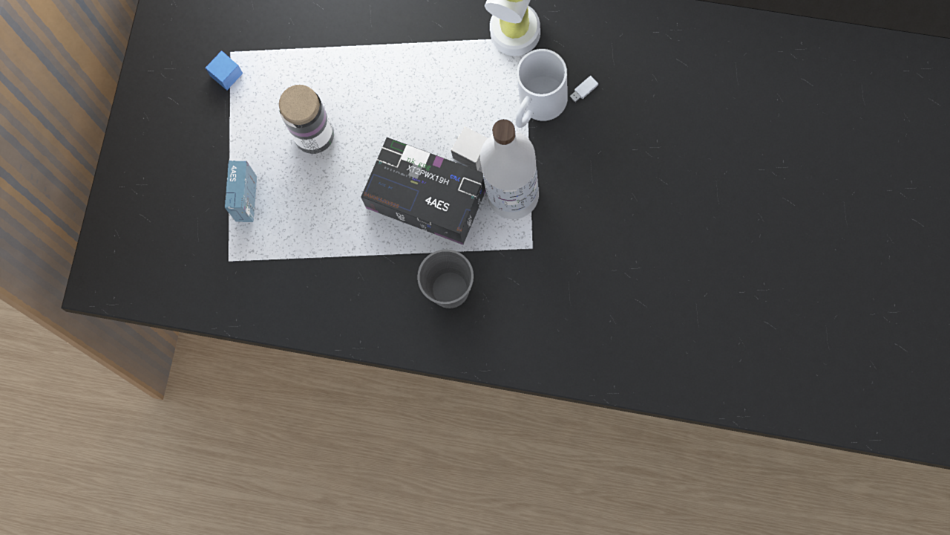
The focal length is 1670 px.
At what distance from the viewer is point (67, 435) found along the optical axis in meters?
3.293

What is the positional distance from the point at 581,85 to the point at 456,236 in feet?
0.994

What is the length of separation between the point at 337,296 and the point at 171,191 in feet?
0.998

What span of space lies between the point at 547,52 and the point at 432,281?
371 mm

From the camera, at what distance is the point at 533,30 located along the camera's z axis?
249.1 centimetres

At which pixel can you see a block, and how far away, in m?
[224,70], 2.506 m

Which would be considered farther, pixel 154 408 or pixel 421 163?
pixel 154 408

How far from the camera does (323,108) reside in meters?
2.398

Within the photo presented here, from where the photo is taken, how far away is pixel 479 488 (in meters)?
3.216

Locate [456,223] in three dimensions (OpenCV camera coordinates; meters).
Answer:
(-0.026, -0.064, 2.399)

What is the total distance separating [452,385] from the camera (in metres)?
3.267

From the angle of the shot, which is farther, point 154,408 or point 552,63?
point 154,408

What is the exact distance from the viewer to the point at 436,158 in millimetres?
2424

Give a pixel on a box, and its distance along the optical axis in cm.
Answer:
[424,190], 241.4 cm

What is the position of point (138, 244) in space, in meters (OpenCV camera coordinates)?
(-0.502, -0.035, 2.488)

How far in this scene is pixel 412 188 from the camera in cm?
241.6

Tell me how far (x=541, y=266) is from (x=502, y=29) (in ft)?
1.175

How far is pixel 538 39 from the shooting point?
2.511 metres
